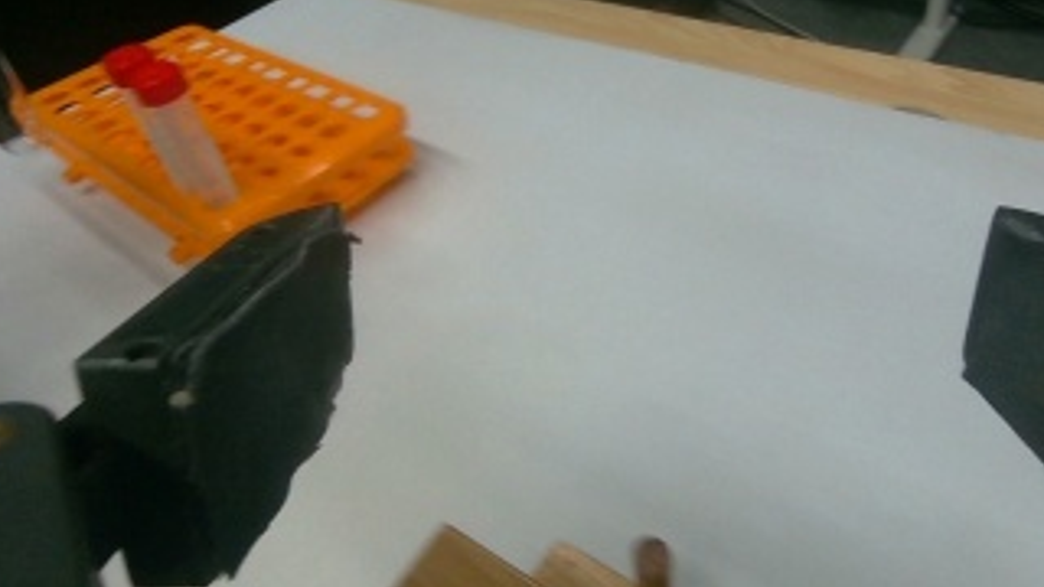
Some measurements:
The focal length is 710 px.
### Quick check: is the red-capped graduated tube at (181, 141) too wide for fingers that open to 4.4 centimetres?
No

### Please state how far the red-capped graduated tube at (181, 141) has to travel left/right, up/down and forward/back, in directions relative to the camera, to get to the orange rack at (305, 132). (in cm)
Right 2.5 centimetres / up 1.1 centimetres / forward 7.5 centimetres

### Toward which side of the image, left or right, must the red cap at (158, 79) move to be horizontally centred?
Right

